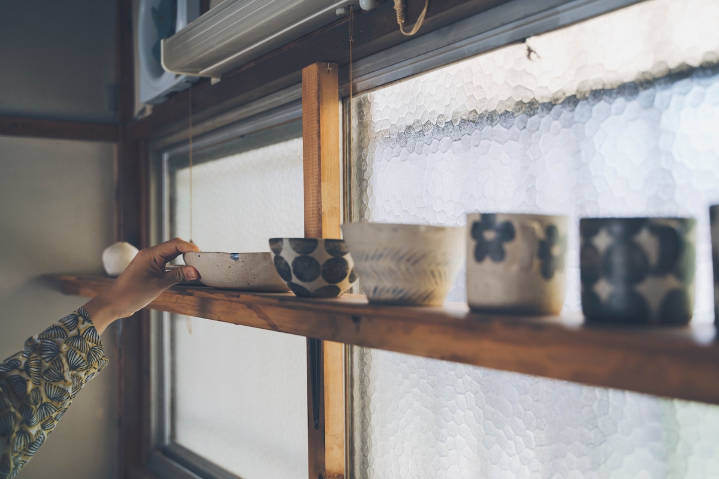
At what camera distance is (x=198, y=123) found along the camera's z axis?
71.0 inches

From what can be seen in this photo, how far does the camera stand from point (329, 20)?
1.19 meters

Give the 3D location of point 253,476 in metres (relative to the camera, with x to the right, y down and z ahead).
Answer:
(-0.31, 0.70, 1.68)

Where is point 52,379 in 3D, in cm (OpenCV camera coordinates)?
(-60, 28, 112)

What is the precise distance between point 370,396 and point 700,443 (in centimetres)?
67

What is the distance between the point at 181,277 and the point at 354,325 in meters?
0.57

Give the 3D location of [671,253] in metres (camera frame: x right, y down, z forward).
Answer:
(0.29, 0.01, 0.54)

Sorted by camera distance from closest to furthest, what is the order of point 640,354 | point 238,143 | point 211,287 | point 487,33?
point 640,354 → point 487,33 → point 211,287 → point 238,143

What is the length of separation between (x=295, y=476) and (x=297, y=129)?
918 millimetres

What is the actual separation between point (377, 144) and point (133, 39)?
162cm

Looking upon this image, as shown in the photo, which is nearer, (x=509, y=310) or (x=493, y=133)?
(x=509, y=310)

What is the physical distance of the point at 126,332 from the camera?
2205 mm

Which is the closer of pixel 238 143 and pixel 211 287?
pixel 211 287

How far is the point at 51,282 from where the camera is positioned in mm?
2205

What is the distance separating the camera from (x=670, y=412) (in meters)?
0.75

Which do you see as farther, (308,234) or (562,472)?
(308,234)

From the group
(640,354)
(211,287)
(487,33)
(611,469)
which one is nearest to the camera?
(640,354)

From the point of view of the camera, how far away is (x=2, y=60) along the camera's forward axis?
6.98 ft

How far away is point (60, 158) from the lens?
223cm

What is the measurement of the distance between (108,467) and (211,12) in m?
1.86

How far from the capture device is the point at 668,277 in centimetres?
54

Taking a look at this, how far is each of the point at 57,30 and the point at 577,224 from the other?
2212mm

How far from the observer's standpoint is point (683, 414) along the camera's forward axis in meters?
0.74
